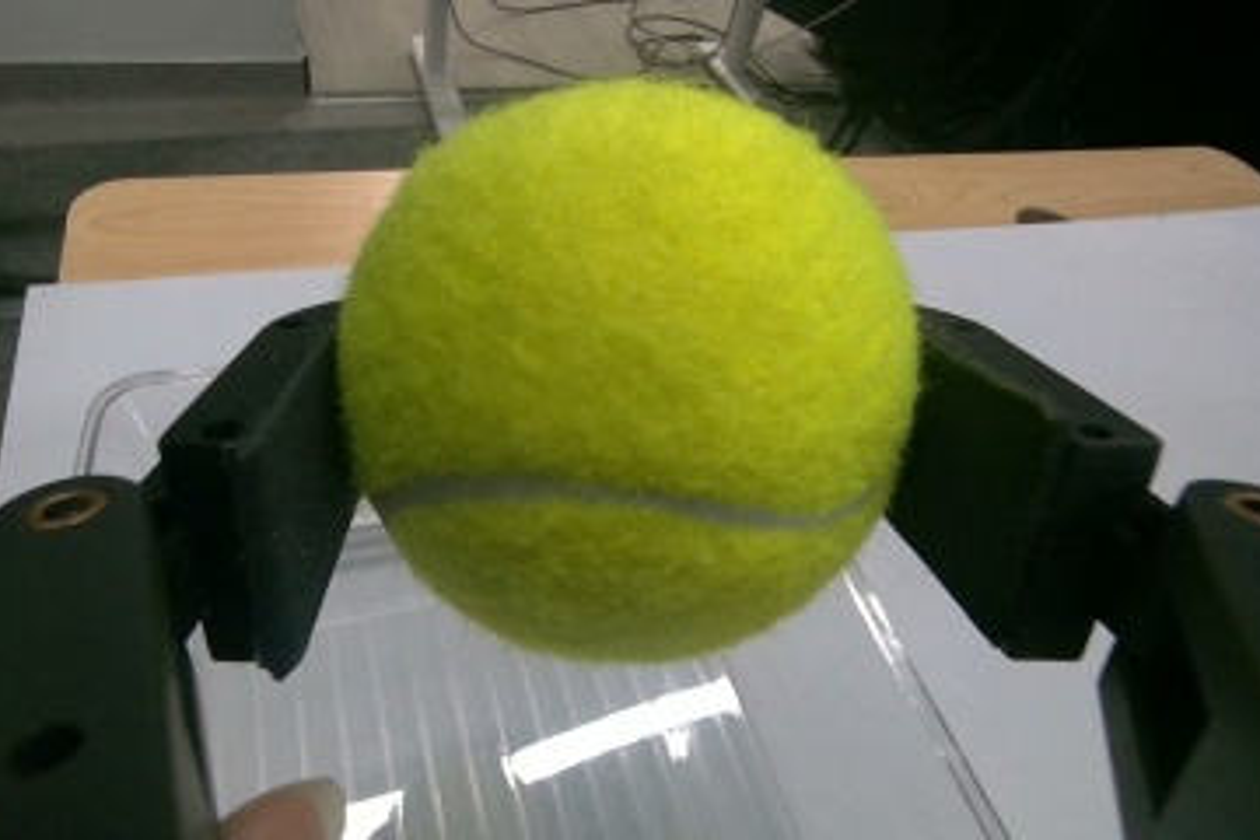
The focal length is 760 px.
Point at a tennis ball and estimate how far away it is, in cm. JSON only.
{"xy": [631, 316], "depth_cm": 7.3}
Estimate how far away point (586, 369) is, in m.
0.074
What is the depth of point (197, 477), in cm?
7.5
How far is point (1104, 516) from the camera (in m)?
0.078
